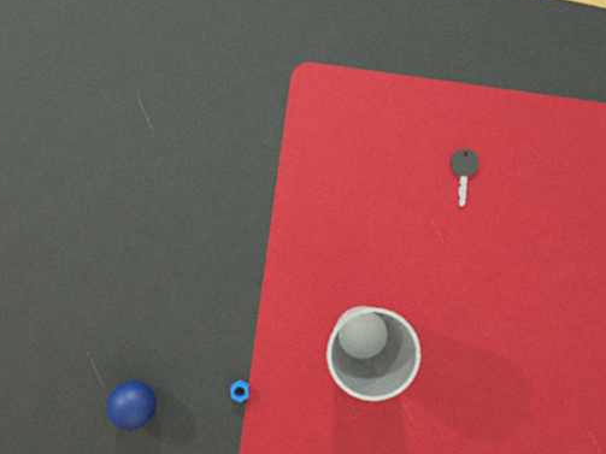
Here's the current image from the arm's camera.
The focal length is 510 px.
How far back from the lens is the cup near (372, 353) in millimeters? Roughly is fine. Digits only. 476
Check whether the distance from the camera to the nut near (240, 396) is below 920mm. Yes
I want to know how far the key near (464, 169) is from the camera. (in millimeters) Roughly is fine. Digits only. 476
